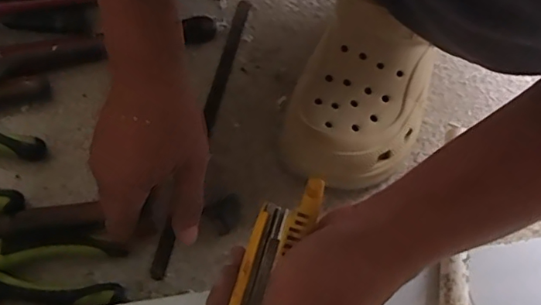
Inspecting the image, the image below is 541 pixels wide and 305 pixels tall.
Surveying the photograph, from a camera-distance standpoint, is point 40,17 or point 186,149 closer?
point 186,149

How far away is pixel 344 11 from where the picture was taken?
1.509 feet

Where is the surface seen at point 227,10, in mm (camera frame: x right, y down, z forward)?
(-47, -154, 538)

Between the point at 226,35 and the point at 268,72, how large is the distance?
0.06 m

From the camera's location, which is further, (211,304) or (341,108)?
(341,108)

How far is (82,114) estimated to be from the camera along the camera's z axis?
46.2 cm

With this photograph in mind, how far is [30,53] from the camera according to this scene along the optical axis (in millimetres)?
461

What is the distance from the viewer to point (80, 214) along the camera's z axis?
401mm

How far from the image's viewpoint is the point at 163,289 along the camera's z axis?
0.40 meters

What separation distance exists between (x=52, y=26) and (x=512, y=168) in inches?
16.65

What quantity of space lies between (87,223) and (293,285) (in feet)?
0.69

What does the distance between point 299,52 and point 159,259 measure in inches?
9.94

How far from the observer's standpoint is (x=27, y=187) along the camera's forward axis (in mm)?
425

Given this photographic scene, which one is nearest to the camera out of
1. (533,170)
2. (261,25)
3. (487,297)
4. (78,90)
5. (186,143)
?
(533,170)

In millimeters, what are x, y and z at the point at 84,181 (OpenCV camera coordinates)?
(-162, 25, 432)

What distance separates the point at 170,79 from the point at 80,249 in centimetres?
16.1

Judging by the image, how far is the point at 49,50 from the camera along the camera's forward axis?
1.538ft

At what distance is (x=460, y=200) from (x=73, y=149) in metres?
0.33

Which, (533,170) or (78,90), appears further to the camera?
(78,90)

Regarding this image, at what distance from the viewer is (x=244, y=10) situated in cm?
54.1

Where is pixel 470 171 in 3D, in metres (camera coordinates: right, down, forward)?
(0.109, 0.010, 0.282)

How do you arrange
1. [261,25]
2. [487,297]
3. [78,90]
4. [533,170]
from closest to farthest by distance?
[533,170] < [487,297] < [78,90] < [261,25]

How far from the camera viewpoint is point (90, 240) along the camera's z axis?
394 mm
